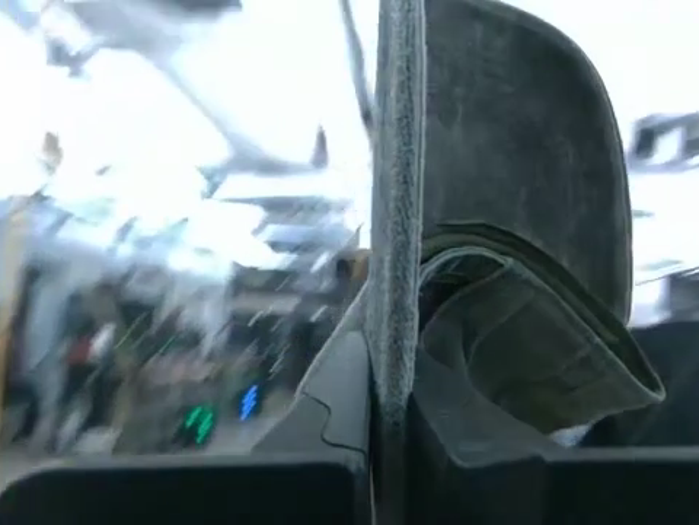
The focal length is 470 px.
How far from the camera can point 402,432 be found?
78 mm

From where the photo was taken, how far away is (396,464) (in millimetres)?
78

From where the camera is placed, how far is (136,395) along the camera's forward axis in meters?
4.656

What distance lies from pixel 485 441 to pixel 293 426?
2.5cm

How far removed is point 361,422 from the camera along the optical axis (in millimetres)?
66

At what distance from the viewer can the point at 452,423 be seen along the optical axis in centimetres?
6.5

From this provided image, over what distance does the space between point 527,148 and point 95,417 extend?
5210 millimetres

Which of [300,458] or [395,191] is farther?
[395,191]

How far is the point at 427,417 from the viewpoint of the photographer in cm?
6.8

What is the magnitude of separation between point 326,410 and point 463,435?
19 mm

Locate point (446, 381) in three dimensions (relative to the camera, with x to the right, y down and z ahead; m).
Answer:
(0.016, 0.020, 0.079)

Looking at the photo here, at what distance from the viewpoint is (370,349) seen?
9.1 cm

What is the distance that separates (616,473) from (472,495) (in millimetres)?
21

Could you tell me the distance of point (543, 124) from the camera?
0.195m

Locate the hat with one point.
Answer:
[494, 277]

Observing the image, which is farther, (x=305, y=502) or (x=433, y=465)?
(x=433, y=465)

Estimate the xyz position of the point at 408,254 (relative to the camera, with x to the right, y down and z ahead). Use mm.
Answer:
(10, -1, 80)

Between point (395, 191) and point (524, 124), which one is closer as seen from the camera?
point (395, 191)
